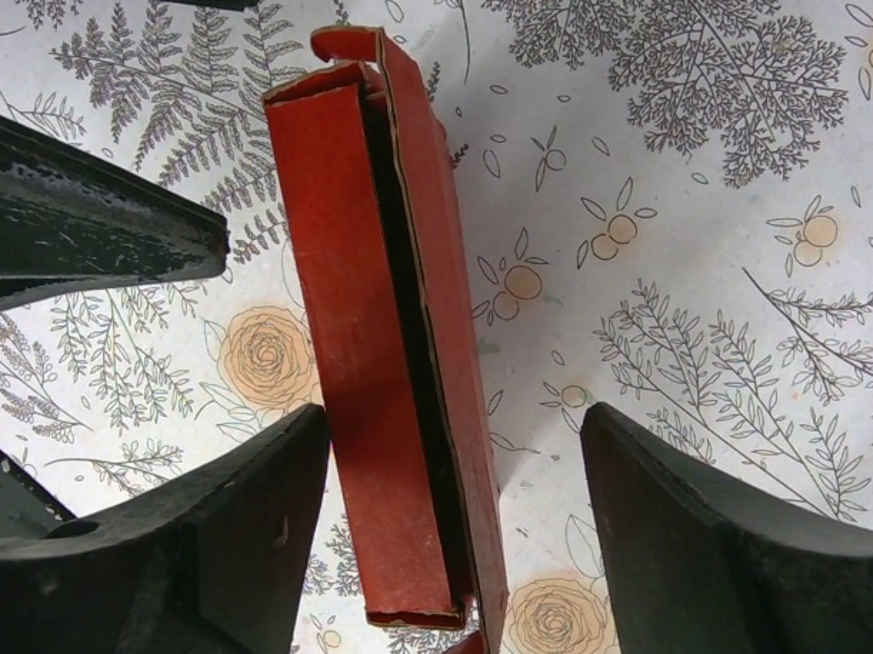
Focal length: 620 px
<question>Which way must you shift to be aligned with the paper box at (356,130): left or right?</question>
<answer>My answer: left.</answer>
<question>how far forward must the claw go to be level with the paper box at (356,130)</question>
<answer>3.2 cm more.</answer>
